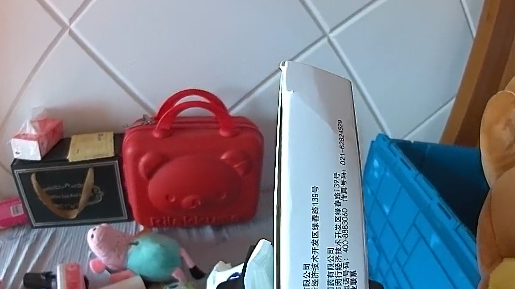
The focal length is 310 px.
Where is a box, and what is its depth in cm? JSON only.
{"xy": [322, 276], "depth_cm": 7.8}
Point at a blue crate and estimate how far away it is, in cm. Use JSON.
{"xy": [423, 191], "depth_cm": 43.3}
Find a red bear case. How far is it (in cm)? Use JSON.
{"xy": [189, 169], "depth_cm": 58.1}
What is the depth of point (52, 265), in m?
0.493
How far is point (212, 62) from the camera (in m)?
0.649
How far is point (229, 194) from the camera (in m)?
0.645
